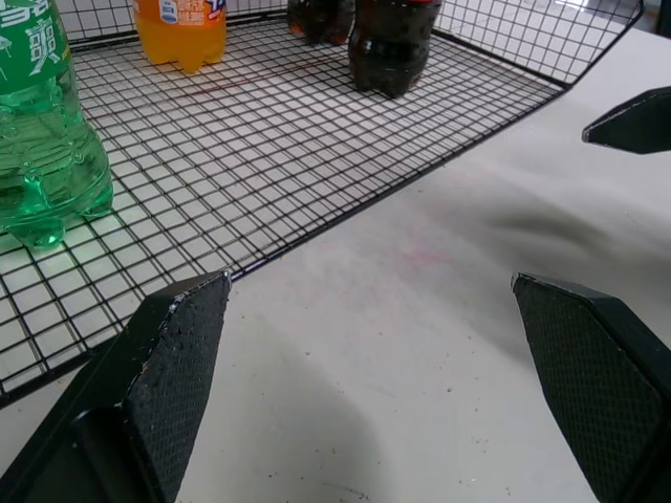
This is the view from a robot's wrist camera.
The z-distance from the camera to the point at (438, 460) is 13.2 cm.
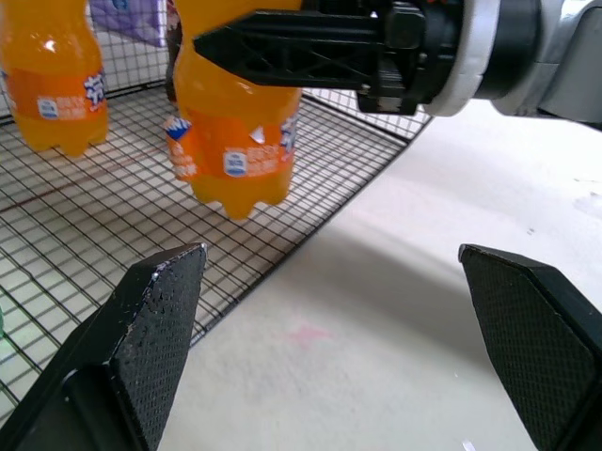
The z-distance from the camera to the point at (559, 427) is 6.4 cm.
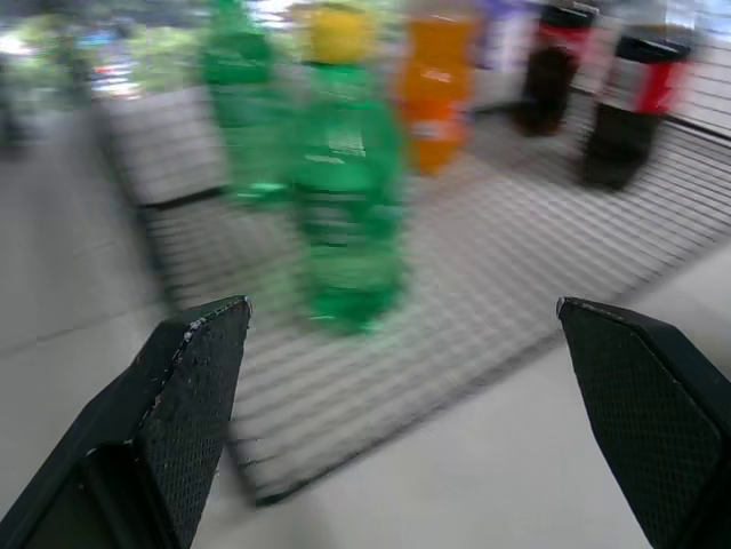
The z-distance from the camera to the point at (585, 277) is 27.9 cm.
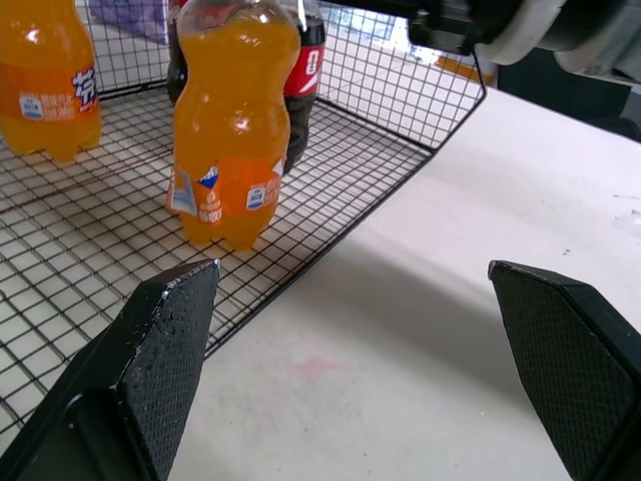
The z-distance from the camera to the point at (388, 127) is 41.2 cm.
